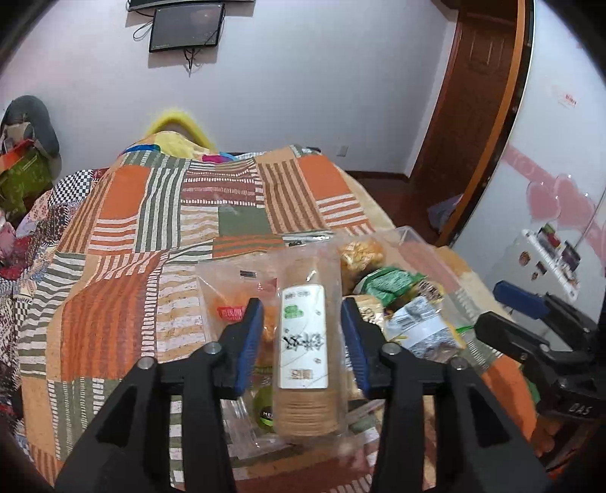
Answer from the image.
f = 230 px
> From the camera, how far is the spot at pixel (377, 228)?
516 mm
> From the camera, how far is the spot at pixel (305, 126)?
1495 mm
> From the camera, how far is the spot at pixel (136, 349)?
192 mm
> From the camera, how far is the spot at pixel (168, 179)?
483 mm
